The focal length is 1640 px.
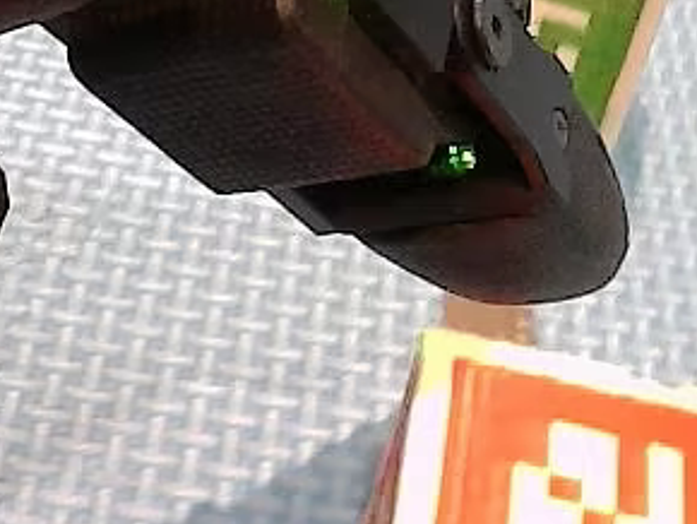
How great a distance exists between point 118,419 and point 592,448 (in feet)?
0.189

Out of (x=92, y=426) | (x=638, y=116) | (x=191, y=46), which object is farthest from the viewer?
(x=638, y=116)

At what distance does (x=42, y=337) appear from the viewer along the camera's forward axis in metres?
0.179

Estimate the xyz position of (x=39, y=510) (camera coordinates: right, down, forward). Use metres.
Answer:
(-0.031, 0.025, 0.161)

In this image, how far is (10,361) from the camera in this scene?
0.576ft

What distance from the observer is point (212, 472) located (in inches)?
6.65

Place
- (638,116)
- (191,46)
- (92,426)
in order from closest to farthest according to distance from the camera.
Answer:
(191,46) → (92,426) → (638,116)

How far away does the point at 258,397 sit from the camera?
7.03 inches

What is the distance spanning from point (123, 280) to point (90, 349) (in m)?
0.012

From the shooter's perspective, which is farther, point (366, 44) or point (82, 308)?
point (82, 308)

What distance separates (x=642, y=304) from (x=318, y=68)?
0.333 feet

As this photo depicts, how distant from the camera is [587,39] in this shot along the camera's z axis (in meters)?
0.213

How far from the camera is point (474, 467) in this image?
13.2 cm

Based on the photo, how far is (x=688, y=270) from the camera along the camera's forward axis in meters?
0.211

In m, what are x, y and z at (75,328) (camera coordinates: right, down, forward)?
(-0.030, 0.007, 0.181)

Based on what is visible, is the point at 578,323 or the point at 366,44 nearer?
the point at 366,44

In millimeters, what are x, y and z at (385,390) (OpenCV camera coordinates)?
(4, 14, 183)

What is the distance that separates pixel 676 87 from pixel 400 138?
5.36 inches

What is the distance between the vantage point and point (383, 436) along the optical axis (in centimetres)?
17.8

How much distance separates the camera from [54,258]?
189 mm

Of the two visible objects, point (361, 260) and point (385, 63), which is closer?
point (385, 63)

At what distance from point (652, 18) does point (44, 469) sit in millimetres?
99

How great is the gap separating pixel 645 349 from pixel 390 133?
8.7cm
